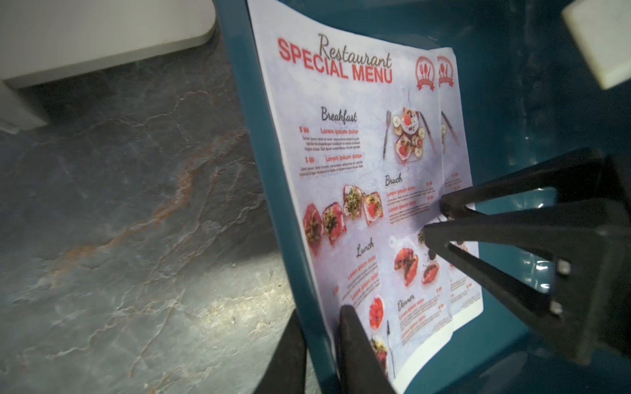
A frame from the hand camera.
<question>Pixel (x=386, y=325) and pixel (x=442, y=323): which is further from the camera?</question>
<answer>In terms of distance to the camera, between pixel (x=386, y=325) and pixel (x=442, y=323) the larger belongs to pixel (x=442, y=323).</answer>
<question>Say how far pixel (x=442, y=323) is from pixel (x=164, y=302). Measure in inches.</question>
<answer>The distance separating pixel (x=442, y=323) and pixel (x=164, y=302) is roughly 7.2 inches.</answer>
<question>I'd like the distance from the camera to pixel (x=164, y=302). Measure in inches.</question>
<answer>In camera coordinates, pixel (x=164, y=302) has a depth of 5.1 inches.</answer>
<question>ok so pixel (x=338, y=180) and pixel (x=399, y=294), which one is further away from the camera in this shot</question>
<answer>Between pixel (x=399, y=294) and pixel (x=338, y=180), the one that lies farther from the camera is pixel (x=399, y=294).</answer>
<question>How far is it from pixel (x=74, y=354) over to pixel (x=321, y=140) (inches)?</question>
<answer>A straight line from pixel (x=74, y=354) to pixel (x=321, y=140) would be 6.7 inches long.</answer>
<question>What's the z-distance of pixel (x=321, y=140) from the camera (inches)?</question>
<answer>In camera coordinates, pixel (x=321, y=140) has a depth of 4.0 inches.</answer>
<question>What's the as-the-crow-flies distance from pixel (x=386, y=325) to pixel (x=338, y=180) (inches)?</question>
<answer>From pixel (x=386, y=325) to pixel (x=338, y=180) it is 3.4 inches.</answer>
